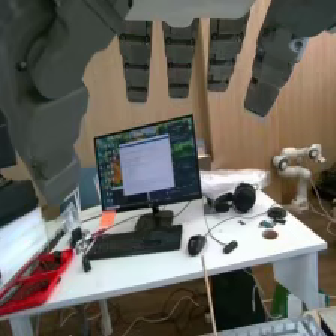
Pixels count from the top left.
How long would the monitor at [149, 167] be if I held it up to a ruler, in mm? Best guess, 533 millimeters.
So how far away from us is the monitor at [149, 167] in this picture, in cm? That's 107.4 centimeters.
